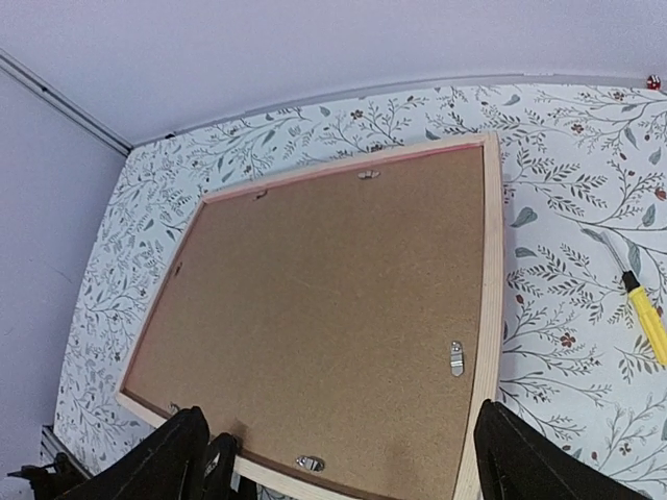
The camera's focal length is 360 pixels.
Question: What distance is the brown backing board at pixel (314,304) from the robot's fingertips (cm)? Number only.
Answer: 22.7

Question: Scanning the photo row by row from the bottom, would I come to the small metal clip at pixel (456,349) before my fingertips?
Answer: no

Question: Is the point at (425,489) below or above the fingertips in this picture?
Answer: below

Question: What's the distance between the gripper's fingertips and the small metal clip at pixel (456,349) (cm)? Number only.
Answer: 16.3

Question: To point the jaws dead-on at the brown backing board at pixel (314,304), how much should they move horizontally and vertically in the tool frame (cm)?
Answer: 2.0 left, then 9.5 down

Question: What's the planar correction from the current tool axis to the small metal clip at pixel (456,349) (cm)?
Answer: 8.4 right, then 7.6 down

